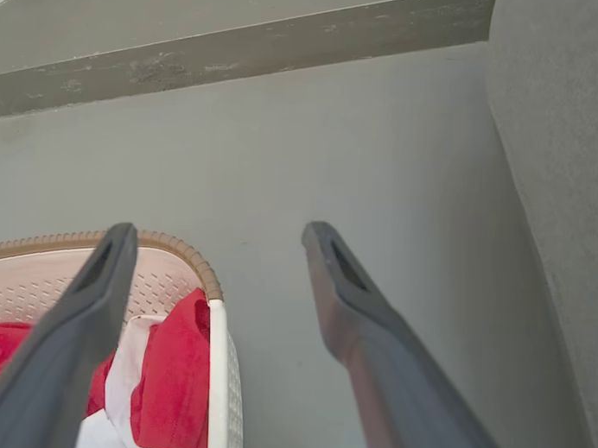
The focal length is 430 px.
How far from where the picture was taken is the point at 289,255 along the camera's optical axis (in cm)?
41.9

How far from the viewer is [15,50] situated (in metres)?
0.556

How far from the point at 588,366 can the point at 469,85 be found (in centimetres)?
35.5

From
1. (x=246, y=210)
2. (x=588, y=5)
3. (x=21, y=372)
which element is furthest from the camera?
(x=246, y=210)

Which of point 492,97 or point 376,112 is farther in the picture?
point 376,112

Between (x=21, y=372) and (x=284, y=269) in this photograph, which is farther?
(x=284, y=269)

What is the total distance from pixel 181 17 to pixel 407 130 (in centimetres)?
32.6

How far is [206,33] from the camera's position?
1.664 feet

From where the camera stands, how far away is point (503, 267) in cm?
39.7

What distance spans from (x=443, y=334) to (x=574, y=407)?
9.1 centimetres

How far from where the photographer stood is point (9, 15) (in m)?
0.622

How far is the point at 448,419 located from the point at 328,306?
1.21 inches

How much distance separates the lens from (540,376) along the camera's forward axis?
35.1cm

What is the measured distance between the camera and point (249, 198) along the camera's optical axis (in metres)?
0.458

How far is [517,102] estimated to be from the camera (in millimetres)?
296

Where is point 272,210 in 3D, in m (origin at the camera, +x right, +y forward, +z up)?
(-0.028, 0.448, 0.014)

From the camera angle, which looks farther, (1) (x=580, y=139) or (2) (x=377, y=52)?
(2) (x=377, y=52)

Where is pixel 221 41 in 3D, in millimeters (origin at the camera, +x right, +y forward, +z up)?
(-95, 514, 231)

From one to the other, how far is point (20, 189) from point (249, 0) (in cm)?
39.7

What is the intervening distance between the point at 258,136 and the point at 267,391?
0.283 meters

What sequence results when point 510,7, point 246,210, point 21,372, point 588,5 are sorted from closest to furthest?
1. point 21,372
2. point 588,5
3. point 510,7
4. point 246,210

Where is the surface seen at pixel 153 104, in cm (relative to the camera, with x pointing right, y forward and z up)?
(-20.0, 55.7, 16.6)

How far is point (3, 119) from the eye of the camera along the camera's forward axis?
58.6cm
